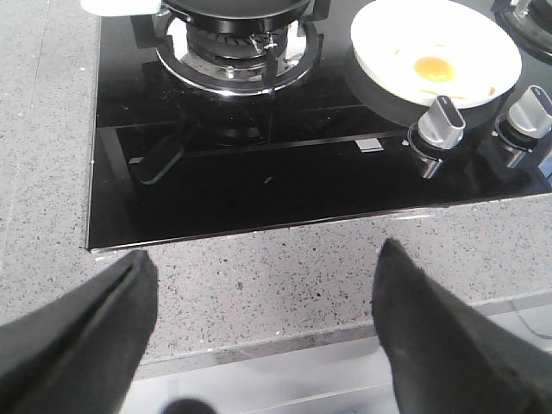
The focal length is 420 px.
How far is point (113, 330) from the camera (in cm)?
8.7
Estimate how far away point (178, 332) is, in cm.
28.9
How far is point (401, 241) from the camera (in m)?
0.345
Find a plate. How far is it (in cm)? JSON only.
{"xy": [424, 49], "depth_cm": 48.9}
